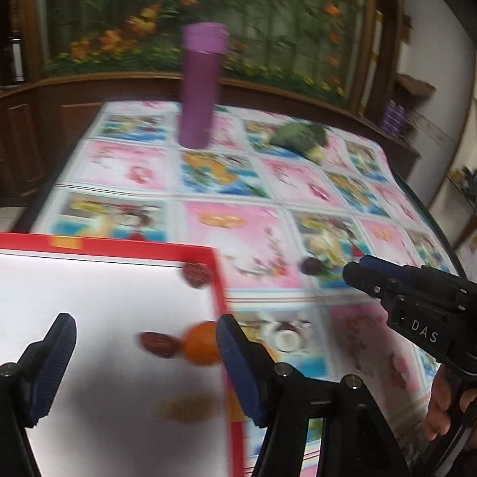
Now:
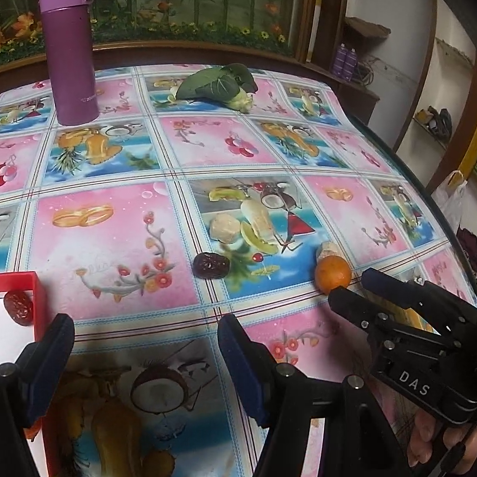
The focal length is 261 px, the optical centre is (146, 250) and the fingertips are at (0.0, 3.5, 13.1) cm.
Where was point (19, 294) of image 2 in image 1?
[196, 264]
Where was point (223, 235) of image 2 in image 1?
[315, 250]
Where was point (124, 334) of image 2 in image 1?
[263, 300]
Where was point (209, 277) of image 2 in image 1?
[308, 273]
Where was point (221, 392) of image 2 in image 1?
[322, 343]
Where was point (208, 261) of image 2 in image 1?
[312, 262]
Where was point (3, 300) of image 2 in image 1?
[178, 268]
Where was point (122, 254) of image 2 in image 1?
[255, 251]
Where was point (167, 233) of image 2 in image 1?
[281, 242]
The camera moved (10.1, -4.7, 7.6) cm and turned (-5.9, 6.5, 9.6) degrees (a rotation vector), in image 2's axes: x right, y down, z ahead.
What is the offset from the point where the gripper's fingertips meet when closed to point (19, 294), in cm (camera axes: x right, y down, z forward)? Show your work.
In image 1: (196, 264)
Lens distortion: too large to triangulate
Estimated depth ≈ 15.7 cm
Right of the camera ≈ -8.5 cm
Down from the camera ≈ 2.9 cm
Offset = (right, down, depth) − fingertips = (-8.5, 2.9, 15.7) − (0.0, 3.5, 13.1) = (-8.5, -0.6, 2.6) cm
Between the fingers? no
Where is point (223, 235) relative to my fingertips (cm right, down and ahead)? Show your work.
In image 1: (315, 250)
Lens distortion: too large to triangulate
Estimated depth ≈ 19.5 cm
Right of the camera ≈ 6.0 cm
Down from the camera ≈ -1.1 cm
Offset = (right, down, depth) − fingertips = (6.0, -1.1, 19.5) − (0.0, 3.5, 13.1) = (6.0, -4.6, 6.4) cm
Between the fingers? no
